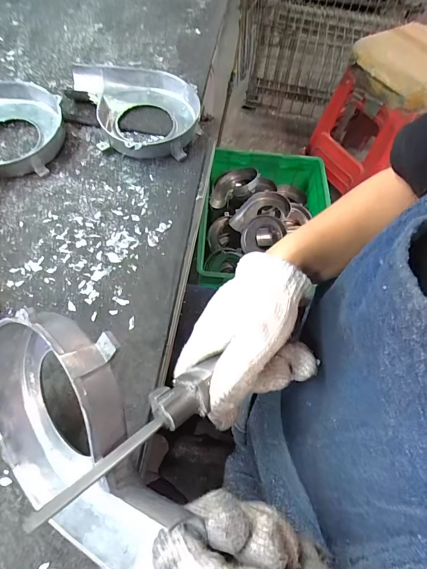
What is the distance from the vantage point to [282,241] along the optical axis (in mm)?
292

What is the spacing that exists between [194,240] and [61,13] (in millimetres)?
526

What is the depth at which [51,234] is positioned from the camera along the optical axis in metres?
0.398

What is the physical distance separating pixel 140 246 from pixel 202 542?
0.297 m

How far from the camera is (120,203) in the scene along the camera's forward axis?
1.399 feet

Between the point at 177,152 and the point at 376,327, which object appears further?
the point at 177,152

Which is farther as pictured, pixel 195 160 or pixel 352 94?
pixel 352 94

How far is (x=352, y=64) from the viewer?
0.954 meters

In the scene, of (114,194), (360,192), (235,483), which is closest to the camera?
(360,192)

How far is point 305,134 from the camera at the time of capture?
1507 millimetres

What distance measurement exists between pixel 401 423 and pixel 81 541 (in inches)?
8.56

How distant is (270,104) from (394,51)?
558 mm

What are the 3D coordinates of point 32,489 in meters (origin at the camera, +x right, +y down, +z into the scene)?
(-0.141, 0.160, 0.257)

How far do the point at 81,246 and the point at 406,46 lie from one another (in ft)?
3.353

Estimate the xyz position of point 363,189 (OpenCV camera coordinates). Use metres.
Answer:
(0.146, -0.093, 0.327)

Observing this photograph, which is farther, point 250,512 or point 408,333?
point 250,512

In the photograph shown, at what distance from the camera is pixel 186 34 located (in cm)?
60.3

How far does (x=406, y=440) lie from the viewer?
0.168 meters

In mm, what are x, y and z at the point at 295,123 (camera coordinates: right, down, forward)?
(357, -701, 1465)

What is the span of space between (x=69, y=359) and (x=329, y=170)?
4.282ft

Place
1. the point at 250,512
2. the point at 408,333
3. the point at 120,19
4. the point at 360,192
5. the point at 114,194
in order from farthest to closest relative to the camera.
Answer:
the point at 120,19 > the point at 114,194 > the point at 360,192 > the point at 250,512 > the point at 408,333

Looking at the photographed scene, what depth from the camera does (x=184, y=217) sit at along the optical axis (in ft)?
1.392

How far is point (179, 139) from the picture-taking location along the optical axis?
0.449 m
